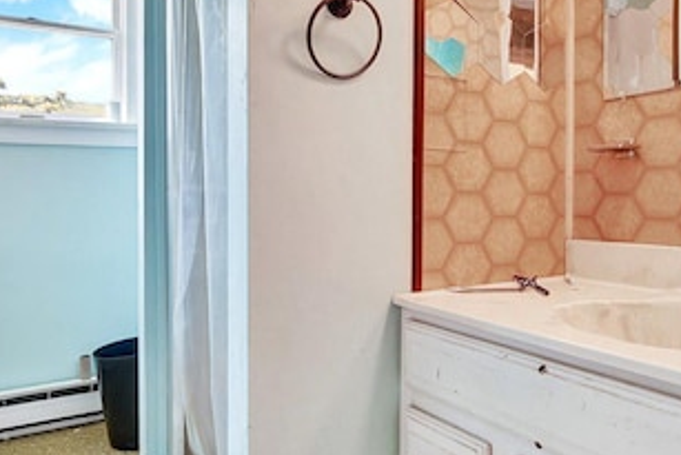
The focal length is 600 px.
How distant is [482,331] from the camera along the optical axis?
1032 millimetres

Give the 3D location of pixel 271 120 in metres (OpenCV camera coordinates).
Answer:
(-0.12, -0.20, 1.16)

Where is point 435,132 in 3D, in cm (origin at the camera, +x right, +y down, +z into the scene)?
(22, -21, 132)

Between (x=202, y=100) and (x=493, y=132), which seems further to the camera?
(x=202, y=100)

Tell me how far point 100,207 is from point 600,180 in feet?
7.43

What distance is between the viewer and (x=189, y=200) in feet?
6.06

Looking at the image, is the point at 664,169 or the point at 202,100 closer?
the point at 664,169

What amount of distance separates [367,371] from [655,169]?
799 millimetres

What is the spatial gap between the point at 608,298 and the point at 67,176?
95.5 inches

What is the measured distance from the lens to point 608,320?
45.1 inches

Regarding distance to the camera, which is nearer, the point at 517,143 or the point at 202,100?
the point at 517,143

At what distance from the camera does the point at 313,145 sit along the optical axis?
3.93 ft

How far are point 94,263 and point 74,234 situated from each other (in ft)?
0.50

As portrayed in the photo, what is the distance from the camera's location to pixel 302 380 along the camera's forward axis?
3.95ft

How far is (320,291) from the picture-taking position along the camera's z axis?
121 centimetres

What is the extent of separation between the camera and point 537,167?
4.79 feet

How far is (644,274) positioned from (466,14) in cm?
73

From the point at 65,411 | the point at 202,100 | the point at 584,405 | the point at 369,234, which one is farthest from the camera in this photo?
the point at 65,411

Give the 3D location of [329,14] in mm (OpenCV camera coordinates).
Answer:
(-13, -418, 1194)

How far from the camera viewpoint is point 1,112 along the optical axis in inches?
111

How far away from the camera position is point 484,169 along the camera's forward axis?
4.52ft

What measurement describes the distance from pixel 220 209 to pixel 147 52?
813 millimetres

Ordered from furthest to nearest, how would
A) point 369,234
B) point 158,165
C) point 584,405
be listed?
point 158,165, point 369,234, point 584,405
